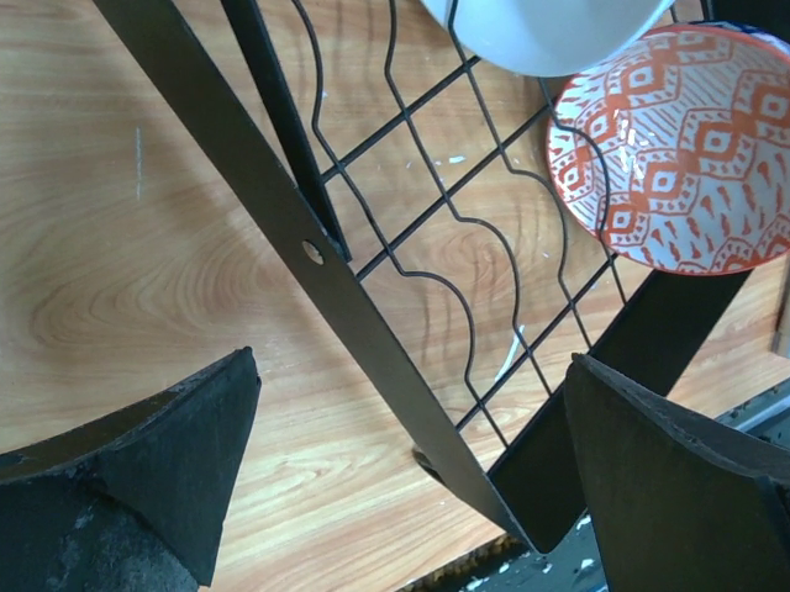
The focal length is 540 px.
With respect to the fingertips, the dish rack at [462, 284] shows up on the right side of the frame.
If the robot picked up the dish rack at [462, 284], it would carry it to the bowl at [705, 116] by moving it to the right in the frame.
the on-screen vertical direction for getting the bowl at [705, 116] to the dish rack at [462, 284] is down
